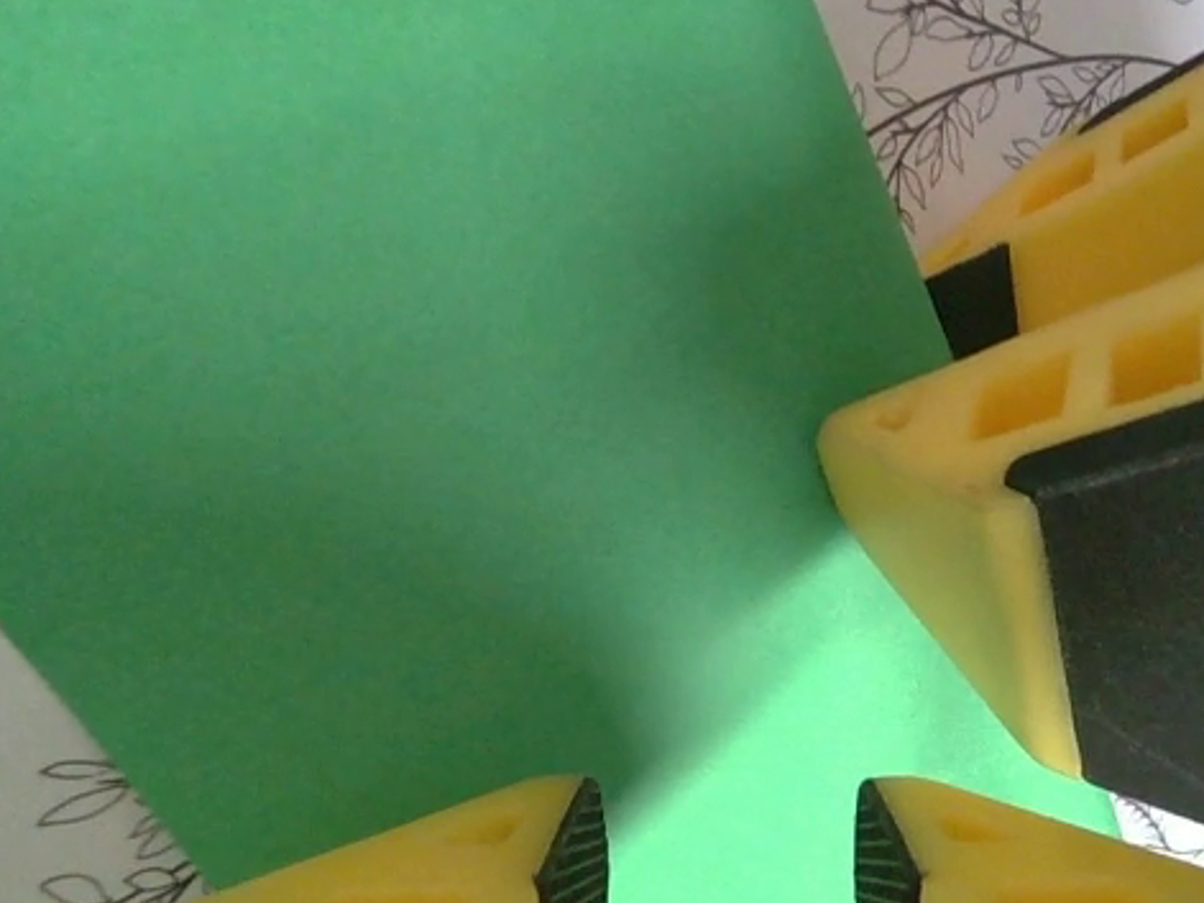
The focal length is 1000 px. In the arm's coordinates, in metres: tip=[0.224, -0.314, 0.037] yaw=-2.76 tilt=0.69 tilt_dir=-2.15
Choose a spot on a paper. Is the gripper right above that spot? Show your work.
Paper: at (400, 354)
Where the gripper would land: (623, 753)
Error right in the picture ≈ -0.023 m
Error up in the picture ≈ 0.044 m
Picture right, in the arm's axes = (cos(yaw), sin(yaw)) = (cos(-2.76), sin(-2.76)) = (-0.928, -0.372)
Picture up, in the arm's axes = (-sin(yaw), cos(yaw)) = (0.372, -0.928)
Move = error right × picture right + error up × picture up = -0.023 × (-0.928, -0.372) + 0.044 × (0.372, -0.928) = (0.038, -0.032) m
New position = tip + move = (0.224, -0.314) + (0.038, -0.032) = (0.262, -0.346) m
Distance to move = √(0.038² + (-0.032)²) = 0.050 m
Lined up (within 0.02 m)? 0.050 ≥ 0.02, so no
